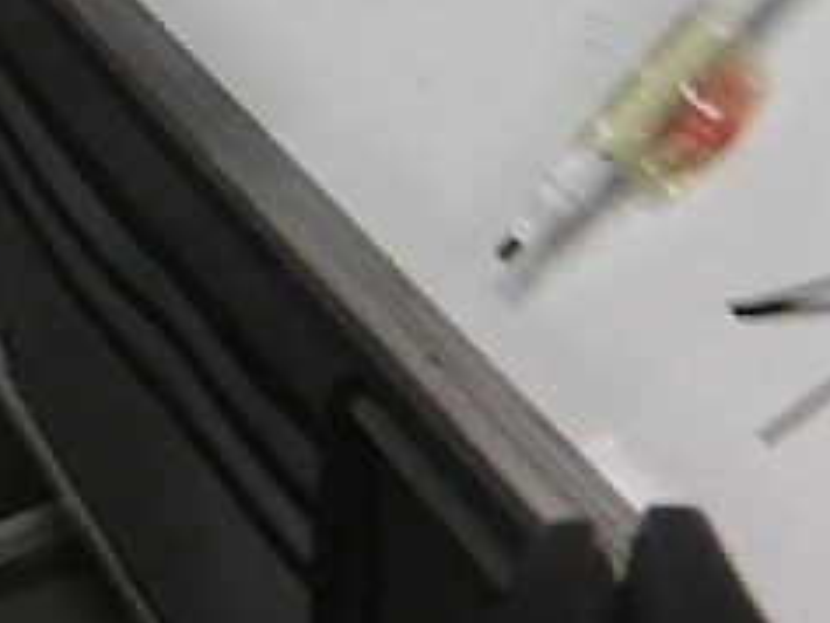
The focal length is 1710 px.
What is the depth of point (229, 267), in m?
0.66
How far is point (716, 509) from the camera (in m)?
0.41
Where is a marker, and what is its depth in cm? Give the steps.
Position in the image: (670, 113)
Edges: (650, 54), (739, 128)
Span in pixels = sqrt((739 - 650)^2 + (128 - 54)^2) = 116 px
Real span: about 3.0 cm
Distance from the camera = focal length * real span / span in pixels = 1710 * 3.0 / 116 = 44.2 cm
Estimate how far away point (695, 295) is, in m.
0.43
